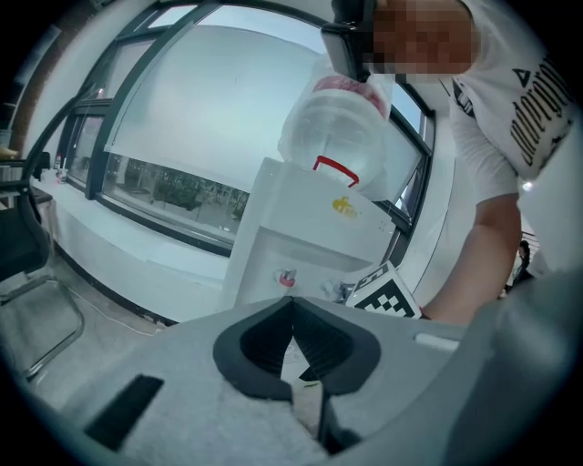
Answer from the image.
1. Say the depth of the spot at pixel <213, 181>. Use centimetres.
The spot at pixel <213, 181> sits about 73.7 centimetres away.
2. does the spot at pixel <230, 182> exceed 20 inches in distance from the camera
Yes
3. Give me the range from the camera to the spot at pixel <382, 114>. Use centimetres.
Somewhere near 22.9 centimetres.
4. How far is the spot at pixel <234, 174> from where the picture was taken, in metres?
About 0.738 metres from the camera.
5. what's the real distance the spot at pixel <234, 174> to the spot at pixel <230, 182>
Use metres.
Approximately 0.051 metres.
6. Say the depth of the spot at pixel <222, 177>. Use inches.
28.7 inches.
